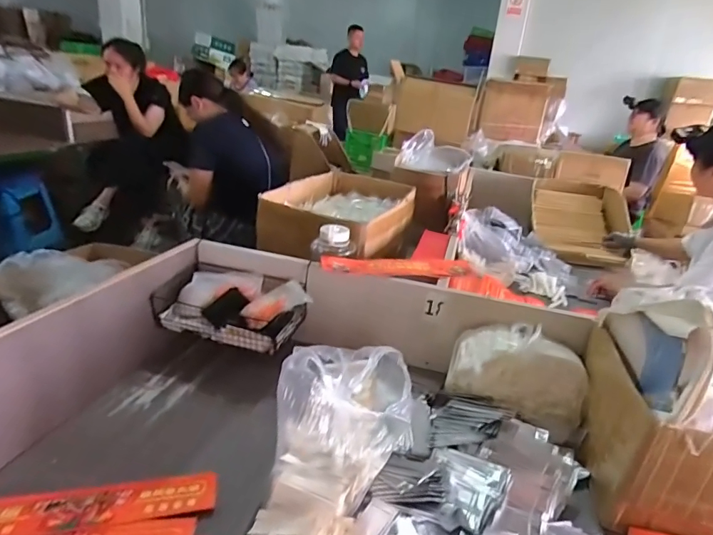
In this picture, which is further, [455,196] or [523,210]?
[523,210]

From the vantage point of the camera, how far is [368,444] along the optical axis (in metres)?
0.65

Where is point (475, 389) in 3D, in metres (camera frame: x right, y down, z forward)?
(0.233, 0.236, 0.839)

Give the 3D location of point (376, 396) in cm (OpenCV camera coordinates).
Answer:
(3.7, 22.7, 77.8)

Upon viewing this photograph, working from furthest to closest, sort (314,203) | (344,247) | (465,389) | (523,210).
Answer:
(523,210)
(314,203)
(344,247)
(465,389)

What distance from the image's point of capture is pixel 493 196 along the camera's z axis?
1.96 m

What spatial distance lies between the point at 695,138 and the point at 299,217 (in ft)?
3.92

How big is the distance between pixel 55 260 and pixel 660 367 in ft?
3.73

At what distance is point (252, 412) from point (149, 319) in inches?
11.38

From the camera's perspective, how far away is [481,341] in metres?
0.85

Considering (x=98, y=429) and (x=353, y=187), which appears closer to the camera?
(x=98, y=429)

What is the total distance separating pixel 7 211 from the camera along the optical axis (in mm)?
2414

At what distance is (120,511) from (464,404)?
1.740 feet

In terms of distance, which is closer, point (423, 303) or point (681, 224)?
point (423, 303)

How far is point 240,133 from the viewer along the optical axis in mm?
1737

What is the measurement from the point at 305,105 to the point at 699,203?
2.19 m

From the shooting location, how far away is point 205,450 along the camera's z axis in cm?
74.6

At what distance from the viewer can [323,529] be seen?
0.56 meters

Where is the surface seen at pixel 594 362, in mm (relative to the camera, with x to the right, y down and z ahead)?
(442, 177, 781)

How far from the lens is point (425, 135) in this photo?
6.228 feet

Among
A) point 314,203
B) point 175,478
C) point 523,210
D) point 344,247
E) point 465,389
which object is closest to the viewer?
point 175,478

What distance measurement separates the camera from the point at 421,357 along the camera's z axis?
3.238 feet

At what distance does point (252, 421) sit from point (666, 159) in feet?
8.58
